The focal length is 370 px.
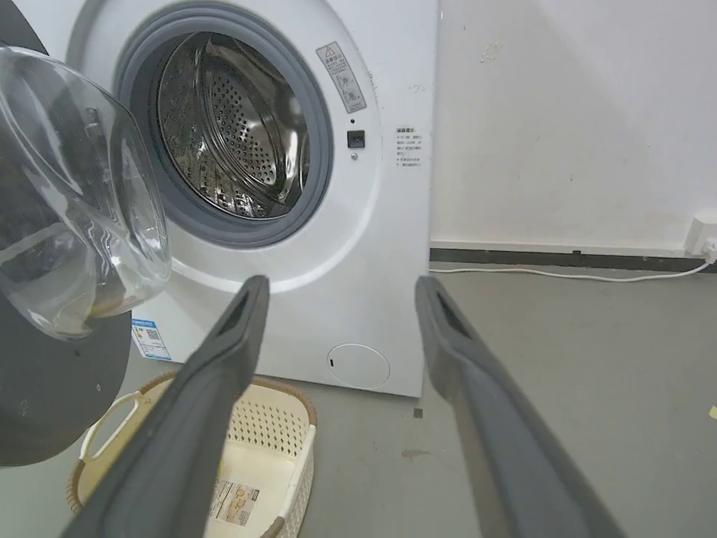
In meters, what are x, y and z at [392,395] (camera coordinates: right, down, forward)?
(0.064, 0.242, 0.712)

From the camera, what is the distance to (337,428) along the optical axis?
0.656 metres

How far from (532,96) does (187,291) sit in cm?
85.7

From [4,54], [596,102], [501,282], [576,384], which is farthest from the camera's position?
[501,282]

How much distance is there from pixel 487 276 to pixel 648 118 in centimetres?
50.4

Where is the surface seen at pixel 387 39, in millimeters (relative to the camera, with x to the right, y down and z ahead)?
(30, -246, 389)

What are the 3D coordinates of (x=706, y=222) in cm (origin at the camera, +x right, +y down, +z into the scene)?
(82.4, -11.1, 89.5)

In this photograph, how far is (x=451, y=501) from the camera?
0.546 meters

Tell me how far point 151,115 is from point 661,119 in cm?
104.3

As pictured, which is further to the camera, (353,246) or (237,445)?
(237,445)

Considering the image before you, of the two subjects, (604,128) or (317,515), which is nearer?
(317,515)

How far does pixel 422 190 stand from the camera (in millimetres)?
464

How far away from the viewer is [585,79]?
2.686 ft

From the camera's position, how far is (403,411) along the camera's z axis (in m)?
0.683

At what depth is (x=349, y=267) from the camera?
21.46 inches

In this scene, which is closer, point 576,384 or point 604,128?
point 576,384

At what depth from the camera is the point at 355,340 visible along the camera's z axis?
621mm

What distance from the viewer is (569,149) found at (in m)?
0.900

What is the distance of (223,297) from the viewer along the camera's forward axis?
2.055 ft

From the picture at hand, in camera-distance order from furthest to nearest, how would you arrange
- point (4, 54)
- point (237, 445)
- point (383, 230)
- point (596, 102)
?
1. point (596, 102)
2. point (237, 445)
3. point (383, 230)
4. point (4, 54)

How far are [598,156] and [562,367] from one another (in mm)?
511

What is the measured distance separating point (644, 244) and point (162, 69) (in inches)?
45.48

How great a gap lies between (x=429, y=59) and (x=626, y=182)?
77.5cm
